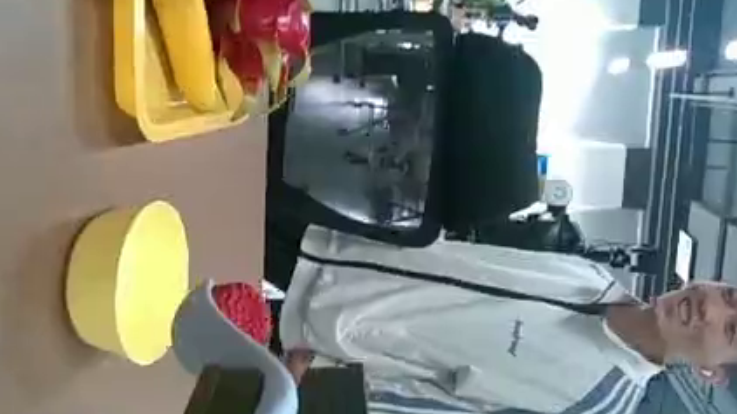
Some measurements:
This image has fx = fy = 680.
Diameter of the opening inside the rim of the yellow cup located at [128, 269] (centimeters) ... 10.9
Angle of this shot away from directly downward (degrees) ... 81
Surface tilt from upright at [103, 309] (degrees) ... 12
